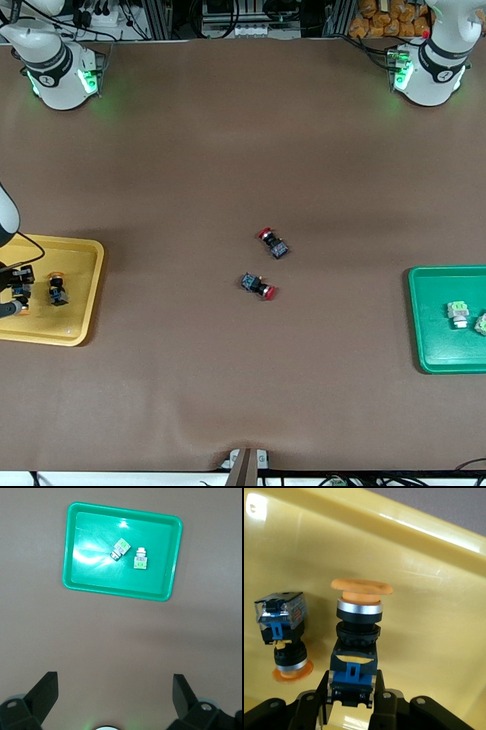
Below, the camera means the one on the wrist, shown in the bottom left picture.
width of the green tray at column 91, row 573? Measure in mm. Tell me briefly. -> Probably around 339 millimetres.
